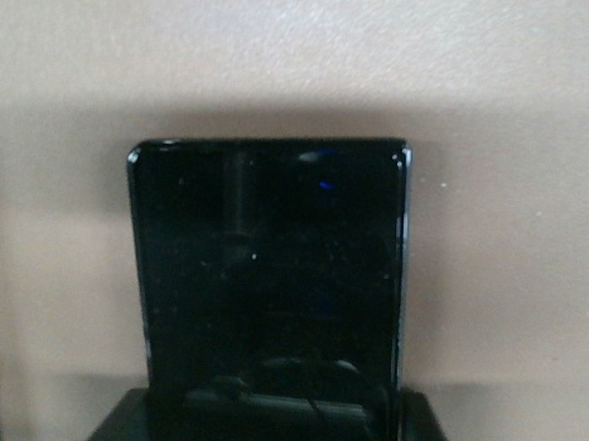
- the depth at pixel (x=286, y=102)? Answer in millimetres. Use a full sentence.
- Relative to the camera, pixel (x=286, y=102) sits at a depth of 125 mm.
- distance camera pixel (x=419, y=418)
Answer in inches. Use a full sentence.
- Seen from the camera, pixel (x=419, y=418) lies at a depth of 5.1 in.
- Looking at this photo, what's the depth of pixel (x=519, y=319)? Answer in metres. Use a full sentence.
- Looking through the camera, pixel (x=519, y=319) is about 0.134 m away.
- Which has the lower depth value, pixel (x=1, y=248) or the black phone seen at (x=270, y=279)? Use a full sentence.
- Of the black phone seen at (x=270, y=279) and pixel (x=1, y=248), the one nearer the lens is the black phone seen at (x=270, y=279).
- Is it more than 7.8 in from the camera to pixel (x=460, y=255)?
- No.
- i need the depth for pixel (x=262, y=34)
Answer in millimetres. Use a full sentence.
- Relative to the camera, pixel (x=262, y=34) sits at a depth of 122 mm.
